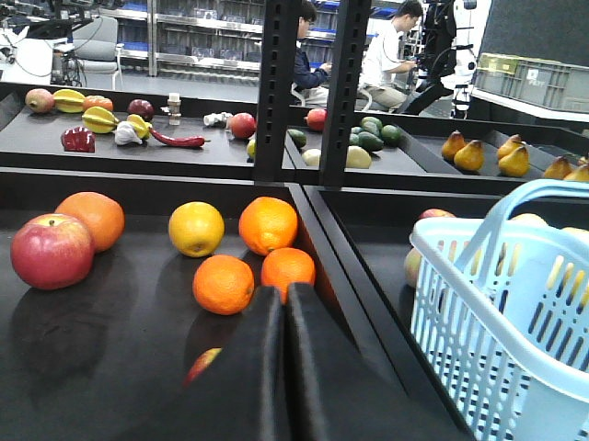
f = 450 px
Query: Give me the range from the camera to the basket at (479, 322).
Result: about 407 mm
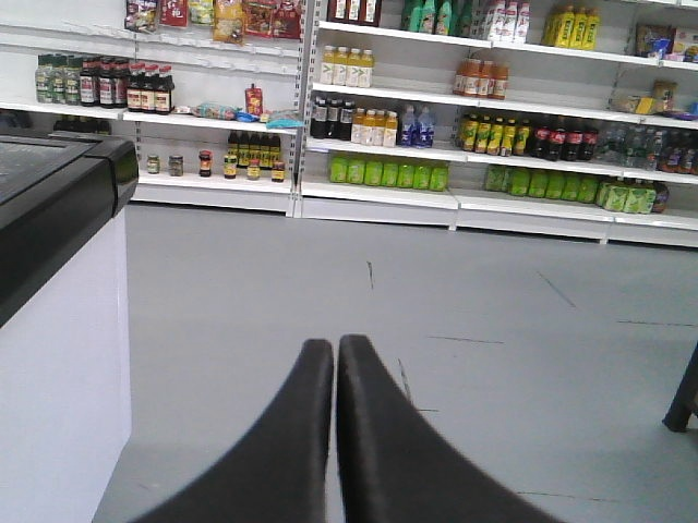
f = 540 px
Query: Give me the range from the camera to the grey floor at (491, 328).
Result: about 2040 mm
